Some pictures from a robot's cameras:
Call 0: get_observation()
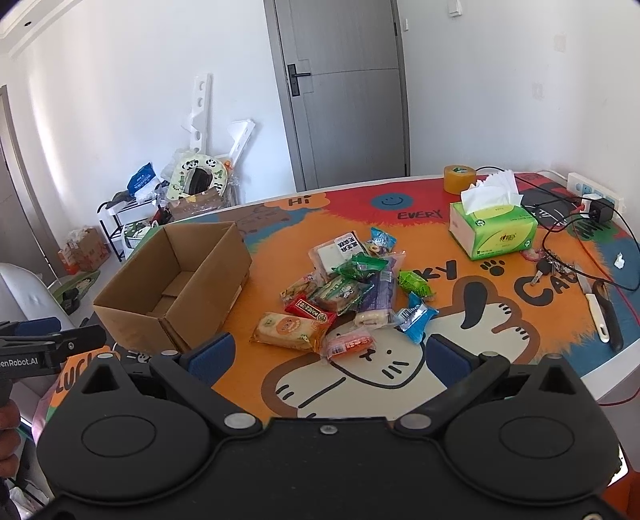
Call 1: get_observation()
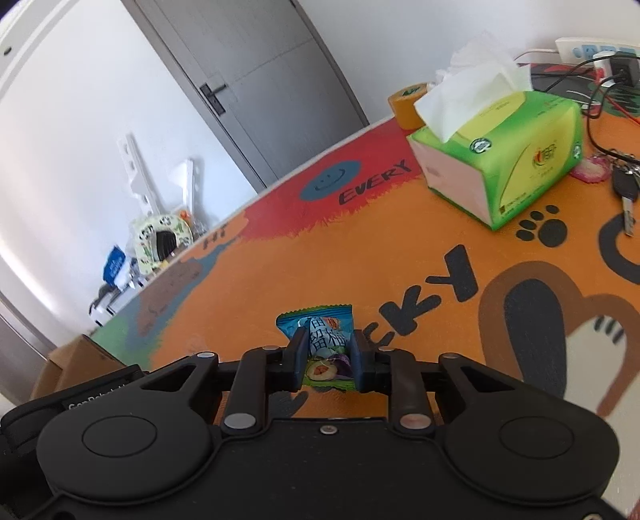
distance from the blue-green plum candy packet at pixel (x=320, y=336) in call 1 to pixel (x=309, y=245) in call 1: 17.7 centimeters.
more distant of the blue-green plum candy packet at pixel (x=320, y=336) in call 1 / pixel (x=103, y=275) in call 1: Pixel (x=103, y=275) in call 1.
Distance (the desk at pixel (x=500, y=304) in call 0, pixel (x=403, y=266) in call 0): 16.0 centimeters.
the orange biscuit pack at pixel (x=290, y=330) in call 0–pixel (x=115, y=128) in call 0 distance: 232.1 centimeters.
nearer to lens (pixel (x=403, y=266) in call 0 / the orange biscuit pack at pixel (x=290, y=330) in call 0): The orange biscuit pack at pixel (x=290, y=330) in call 0.
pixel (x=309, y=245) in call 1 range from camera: 30.4 centimeters.
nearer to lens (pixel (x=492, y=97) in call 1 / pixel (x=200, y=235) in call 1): Pixel (x=492, y=97) in call 1.
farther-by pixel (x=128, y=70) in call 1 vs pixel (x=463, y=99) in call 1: 102.6 centimeters.
